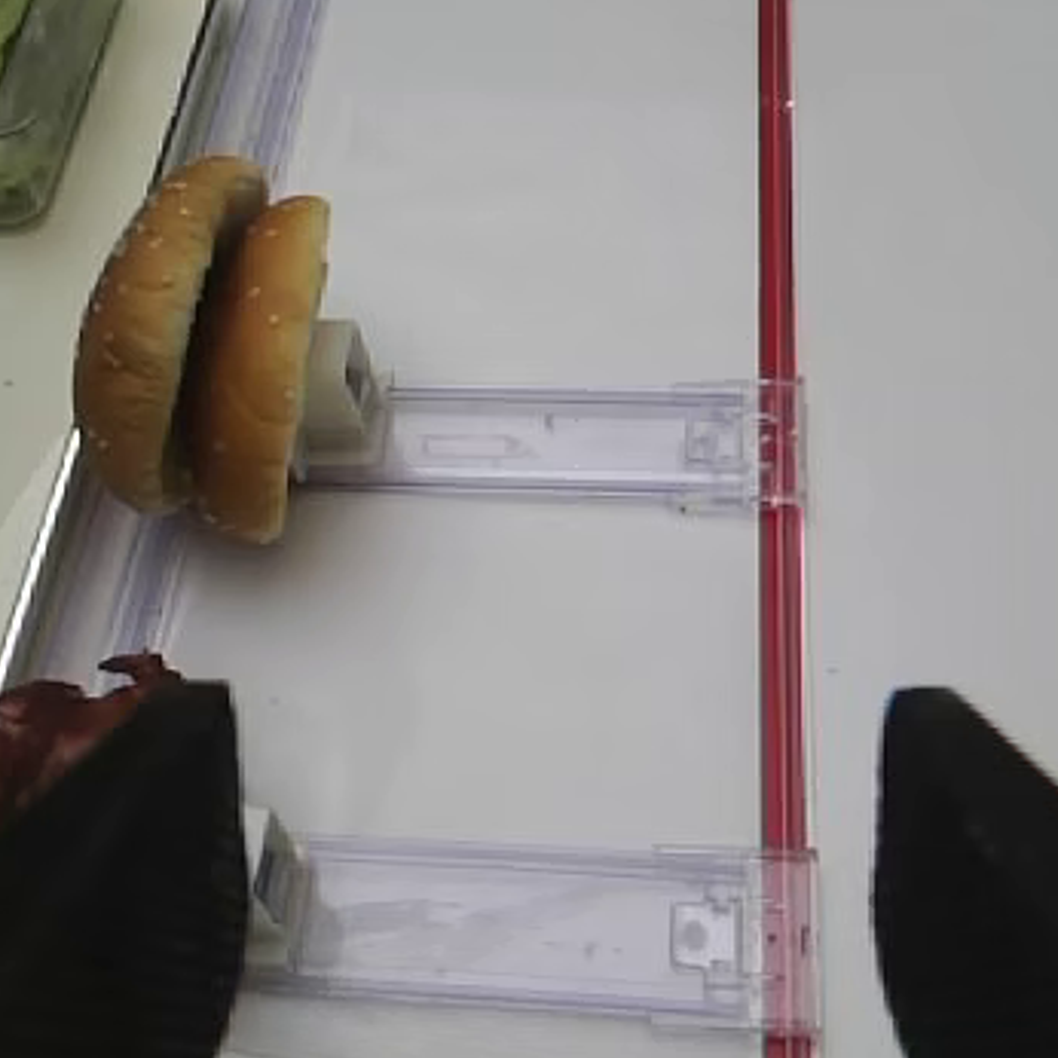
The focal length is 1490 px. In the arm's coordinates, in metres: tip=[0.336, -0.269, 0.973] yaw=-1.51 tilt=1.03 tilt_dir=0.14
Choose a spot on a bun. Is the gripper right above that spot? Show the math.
Bun: pixel (136, 328)
Where the gripper would land: below the picture
Error right in the picture: about -0.109 m
Error up in the picture: about 0.163 m
Picture right, in the arm's axes = (cos(yaw), sin(yaw)) = (cos(-1.51), sin(-1.51)) = (0.061, -0.998)
Picture up, in the arm's axes = (-sin(yaw), cos(yaw)) = (0.998, 0.061)
Move = error right * picture right + error up * picture up = -0.109 * (0.061, -0.998) + 0.163 * (0.998, 0.061) = (0.156, 0.119) m
New position = tip + move = (0.336, -0.269) + (0.156, 0.119) = (0.492, -0.150) m
Distance to move = sqrt(0.156^2 + 0.119^2) = 0.196 m
Lined up (within 0.02 m)? 0.196 >= 0.02, so no
